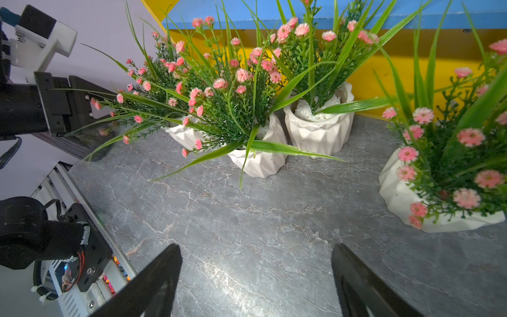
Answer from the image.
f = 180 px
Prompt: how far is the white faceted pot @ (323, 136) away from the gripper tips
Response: around 171 millimeters

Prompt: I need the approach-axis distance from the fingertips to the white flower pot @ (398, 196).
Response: around 85 millimeters

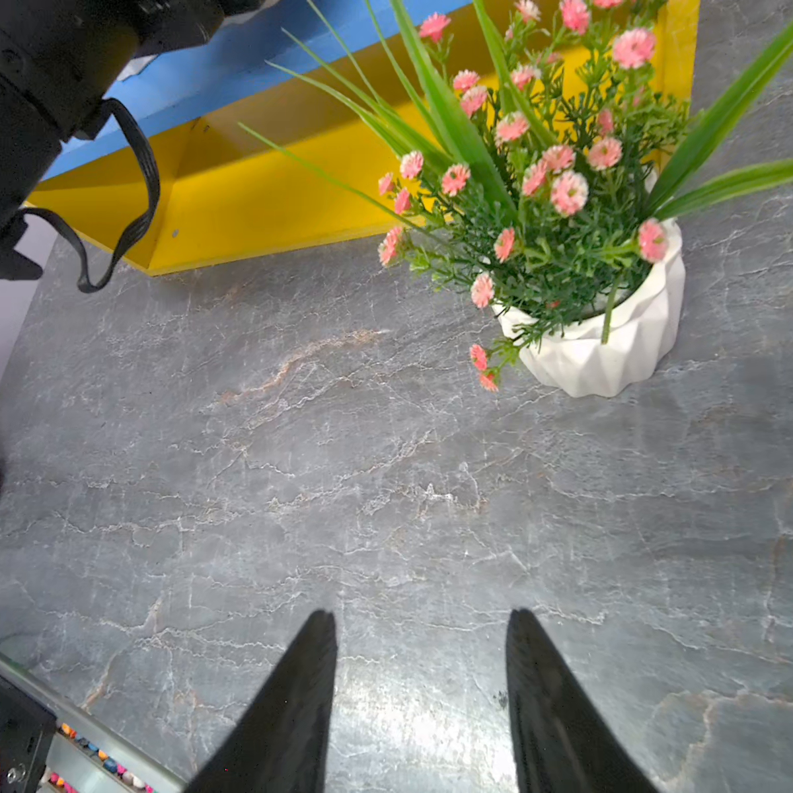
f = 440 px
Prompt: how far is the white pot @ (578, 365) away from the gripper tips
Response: around 146 millimeters

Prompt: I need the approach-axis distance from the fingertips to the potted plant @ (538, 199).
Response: around 81 millimeters

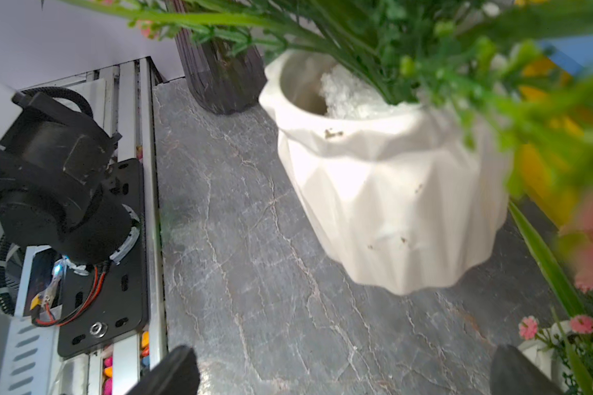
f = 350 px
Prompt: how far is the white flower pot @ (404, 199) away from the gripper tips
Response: around 50 millimeters

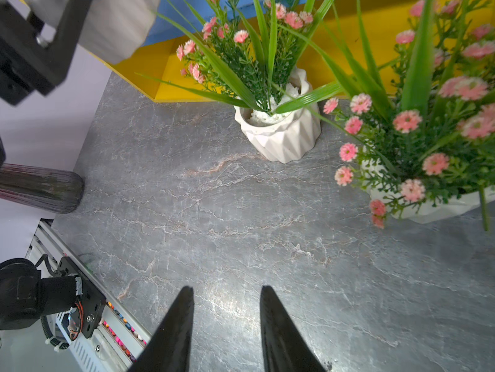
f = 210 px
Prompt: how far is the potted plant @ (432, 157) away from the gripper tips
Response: around 120 millimeters

